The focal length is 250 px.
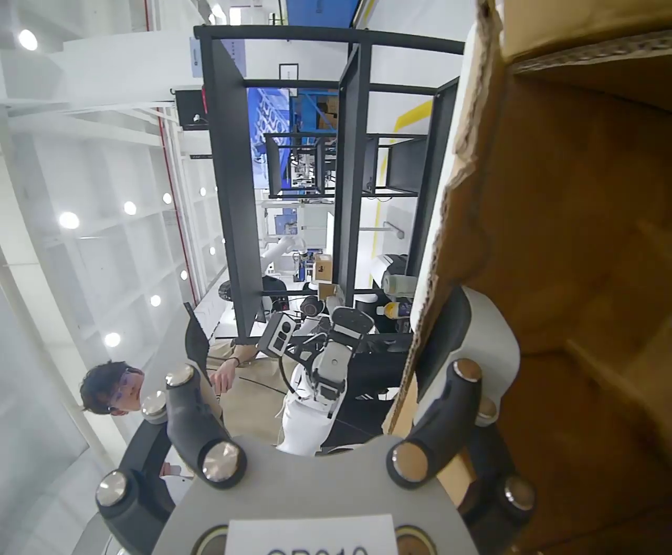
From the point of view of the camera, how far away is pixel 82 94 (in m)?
2.879

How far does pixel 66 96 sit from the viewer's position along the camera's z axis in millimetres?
2859

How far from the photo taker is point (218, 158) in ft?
1.909

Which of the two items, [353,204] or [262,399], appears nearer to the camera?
[353,204]

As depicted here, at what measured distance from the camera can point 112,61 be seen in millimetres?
2781

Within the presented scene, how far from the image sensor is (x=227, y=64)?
59.9 cm

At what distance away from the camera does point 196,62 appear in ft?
9.351

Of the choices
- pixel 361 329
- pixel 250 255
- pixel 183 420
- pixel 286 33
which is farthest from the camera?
pixel 250 255

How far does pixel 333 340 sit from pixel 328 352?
0.055 ft

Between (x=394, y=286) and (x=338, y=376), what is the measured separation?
1.989 ft

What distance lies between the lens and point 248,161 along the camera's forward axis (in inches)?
31.63

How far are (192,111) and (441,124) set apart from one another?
3446 mm

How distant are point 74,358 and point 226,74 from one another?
5.094 m

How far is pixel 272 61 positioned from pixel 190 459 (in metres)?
3.720

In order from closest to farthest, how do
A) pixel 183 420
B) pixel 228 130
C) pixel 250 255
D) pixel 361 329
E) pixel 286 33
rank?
pixel 183 420
pixel 361 329
pixel 286 33
pixel 228 130
pixel 250 255

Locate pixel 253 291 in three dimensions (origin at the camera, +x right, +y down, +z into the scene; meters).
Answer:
(-0.252, 0.061, 0.842)

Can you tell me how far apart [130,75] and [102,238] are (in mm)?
2871

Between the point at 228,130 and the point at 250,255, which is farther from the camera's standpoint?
the point at 250,255

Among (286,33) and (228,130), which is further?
(228,130)

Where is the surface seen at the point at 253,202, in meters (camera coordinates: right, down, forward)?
(-0.260, -0.243, 0.861)

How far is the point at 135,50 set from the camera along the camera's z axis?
9.046 feet

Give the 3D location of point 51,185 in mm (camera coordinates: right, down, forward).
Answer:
(-4118, -1332, 3474)

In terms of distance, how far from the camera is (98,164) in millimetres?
4236
